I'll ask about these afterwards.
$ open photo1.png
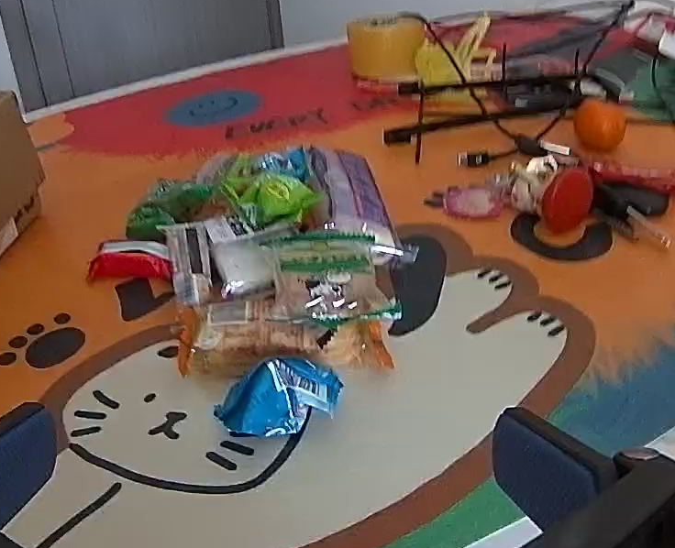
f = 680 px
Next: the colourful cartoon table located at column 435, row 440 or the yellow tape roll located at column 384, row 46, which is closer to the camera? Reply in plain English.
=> Between the colourful cartoon table located at column 435, row 440 and the yellow tape roll located at column 384, row 46, the one closer to the camera is the colourful cartoon table.
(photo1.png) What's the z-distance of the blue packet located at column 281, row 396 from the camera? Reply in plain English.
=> Seen from the camera, the blue packet located at column 281, row 396 lies at a depth of 298mm.
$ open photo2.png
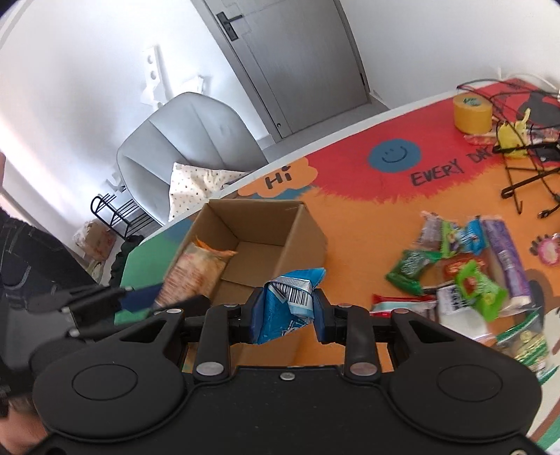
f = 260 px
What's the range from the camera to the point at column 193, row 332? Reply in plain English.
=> From where the picture was taken, the point at column 193, row 332 is about 87mm away.
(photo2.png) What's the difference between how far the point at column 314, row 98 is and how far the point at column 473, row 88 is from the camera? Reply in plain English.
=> Seen from the camera, the point at column 314, row 98 lies further off than the point at column 473, row 88 by about 1361mm.
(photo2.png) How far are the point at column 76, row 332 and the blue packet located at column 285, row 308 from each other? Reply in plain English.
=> As the crow flies, the point at column 76, row 332 to the blue packet located at column 285, row 308 is 134mm.
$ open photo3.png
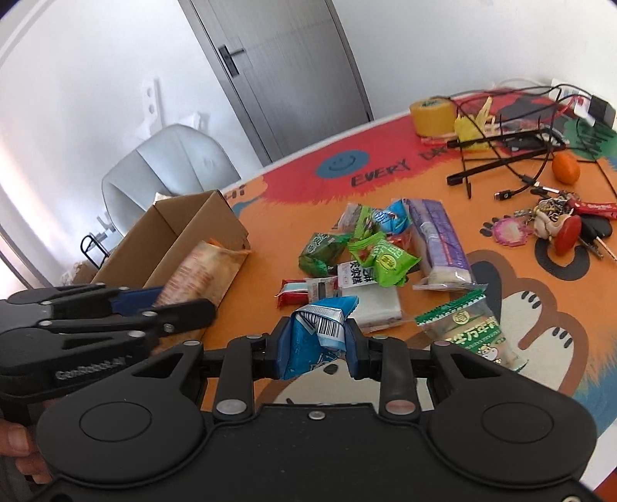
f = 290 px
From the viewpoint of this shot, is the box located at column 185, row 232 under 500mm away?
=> Yes.
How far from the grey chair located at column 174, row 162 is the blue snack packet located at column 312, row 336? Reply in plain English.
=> Straight-line distance, the blue snack packet located at column 312, row 336 to the grey chair located at column 174, row 162: 1002mm.
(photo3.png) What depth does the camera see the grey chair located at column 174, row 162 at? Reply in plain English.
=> The depth at the grey chair located at column 174, row 162 is 911mm.
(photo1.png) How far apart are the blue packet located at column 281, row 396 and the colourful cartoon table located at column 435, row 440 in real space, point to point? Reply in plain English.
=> The segment joining the blue packet located at column 281, row 396 and the colourful cartoon table located at column 435, row 440 has a length of 72mm.
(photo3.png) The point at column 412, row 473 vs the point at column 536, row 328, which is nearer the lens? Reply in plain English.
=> Of the point at column 412, row 473 and the point at column 536, row 328, the one in front from the camera's view is the point at column 412, row 473.
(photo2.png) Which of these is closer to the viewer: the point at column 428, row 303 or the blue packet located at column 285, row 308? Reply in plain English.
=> Weighing the point at column 428, row 303 against the blue packet located at column 285, row 308 for camera distance, the nearer is the blue packet located at column 285, row 308.
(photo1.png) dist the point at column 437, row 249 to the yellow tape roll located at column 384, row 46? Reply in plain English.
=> A straight line from the point at column 437, row 249 to the yellow tape roll located at column 384, row 46 would be 310mm long.
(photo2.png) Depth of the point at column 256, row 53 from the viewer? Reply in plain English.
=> Relative to the camera, the point at column 256, row 53 sits at a depth of 1471mm.
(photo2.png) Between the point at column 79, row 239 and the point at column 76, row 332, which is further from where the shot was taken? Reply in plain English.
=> Comparing the point at column 79, row 239 and the point at column 76, row 332, the more distant object is the point at column 79, row 239.
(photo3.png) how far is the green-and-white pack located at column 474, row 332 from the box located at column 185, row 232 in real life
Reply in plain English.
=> Straight-line distance, the box located at column 185, row 232 to the green-and-white pack located at column 474, row 332: 285mm.
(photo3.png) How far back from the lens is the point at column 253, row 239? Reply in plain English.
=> The point at column 253, row 239 appears at a camera distance of 408mm.
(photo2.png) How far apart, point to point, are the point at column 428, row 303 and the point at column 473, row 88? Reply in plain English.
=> The actual distance between the point at column 428, row 303 and the point at column 473, row 88 is close to 565mm.
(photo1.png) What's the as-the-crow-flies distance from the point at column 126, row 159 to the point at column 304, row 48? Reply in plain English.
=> A straight line from the point at column 126, row 159 to the point at column 304, row 48 would be 317mm long.
